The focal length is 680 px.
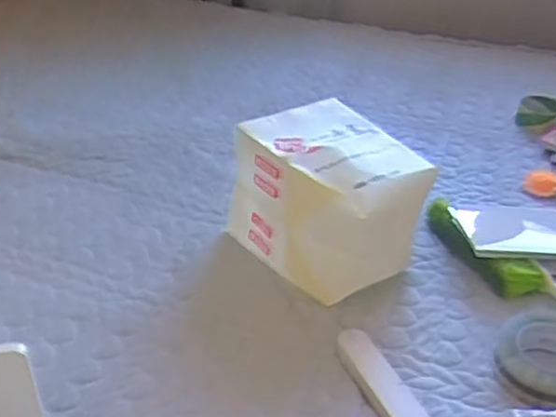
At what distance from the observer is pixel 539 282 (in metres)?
0.912

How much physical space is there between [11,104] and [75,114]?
5.05 inches

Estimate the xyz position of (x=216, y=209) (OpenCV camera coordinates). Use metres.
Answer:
(-0.097, 0.002, 1.073)

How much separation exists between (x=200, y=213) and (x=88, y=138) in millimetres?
312

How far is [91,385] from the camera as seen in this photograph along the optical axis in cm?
77.7

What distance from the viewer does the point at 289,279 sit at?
36.05 inches

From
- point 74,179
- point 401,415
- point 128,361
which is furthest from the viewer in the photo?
point 74,179

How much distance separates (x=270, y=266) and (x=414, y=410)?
298 mm

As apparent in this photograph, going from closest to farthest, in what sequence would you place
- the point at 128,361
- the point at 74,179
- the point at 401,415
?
the point at 401,415
the point at 128,361
the point at 74,179

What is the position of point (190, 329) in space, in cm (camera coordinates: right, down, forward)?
(-10.9, 15.0, 84.2)

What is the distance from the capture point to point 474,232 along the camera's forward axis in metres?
1.023

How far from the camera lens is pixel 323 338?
82.5cm

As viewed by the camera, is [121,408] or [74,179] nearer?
[121,408]

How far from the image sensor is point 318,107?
993mm

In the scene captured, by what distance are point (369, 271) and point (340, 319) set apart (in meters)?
0.073

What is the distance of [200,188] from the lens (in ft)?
3.709

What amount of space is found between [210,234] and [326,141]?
238 millimetres

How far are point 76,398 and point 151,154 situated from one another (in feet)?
1.745

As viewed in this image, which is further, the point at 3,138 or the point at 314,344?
the point at 3,138

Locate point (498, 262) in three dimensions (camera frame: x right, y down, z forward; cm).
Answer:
(30.2, 7.4, 92.3)

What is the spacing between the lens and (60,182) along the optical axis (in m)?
1.119

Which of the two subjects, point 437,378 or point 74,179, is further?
point 74,179

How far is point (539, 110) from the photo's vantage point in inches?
52.20
